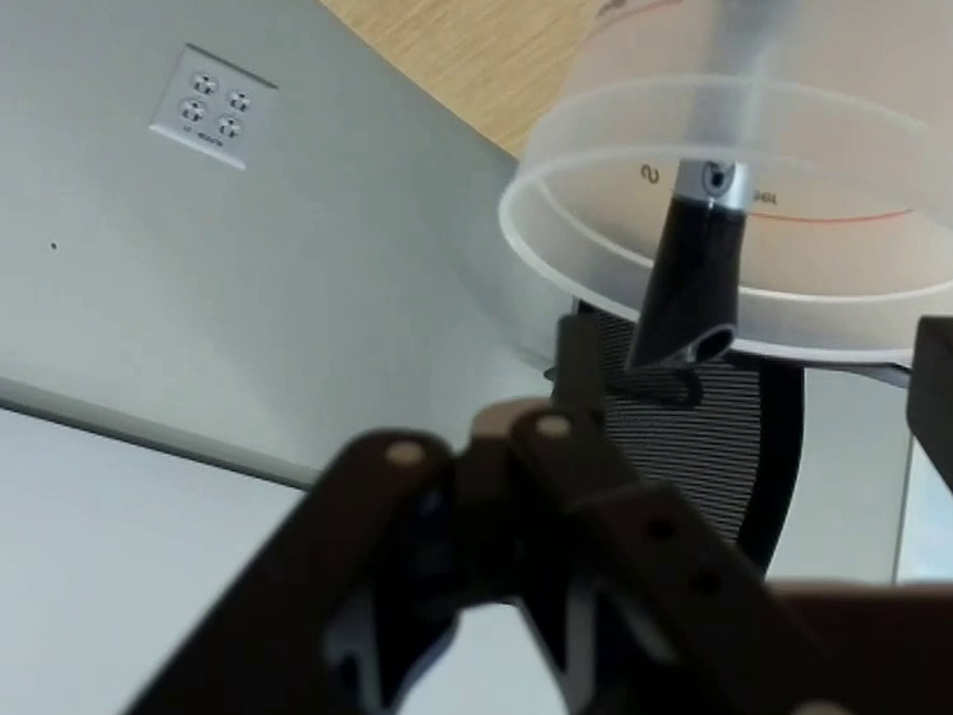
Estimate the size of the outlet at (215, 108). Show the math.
True size ≈ 11.9 cm
Edge pixels: (197, 149), (235, 66)
Size in pixels = √((235 - 197)² + (149 - 66)²) = 91 px
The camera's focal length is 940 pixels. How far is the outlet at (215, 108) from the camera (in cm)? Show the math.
Distance = focal length × true size / size in pixels = 940 × 11.9 / 91 = 122.9 cm
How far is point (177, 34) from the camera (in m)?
1.17
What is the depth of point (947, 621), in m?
0.09
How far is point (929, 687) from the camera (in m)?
0.08
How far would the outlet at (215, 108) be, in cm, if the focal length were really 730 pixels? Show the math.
Distance = focal length × true size / size in pixels = 730 × 11.9 / 91 = 95.5 cm
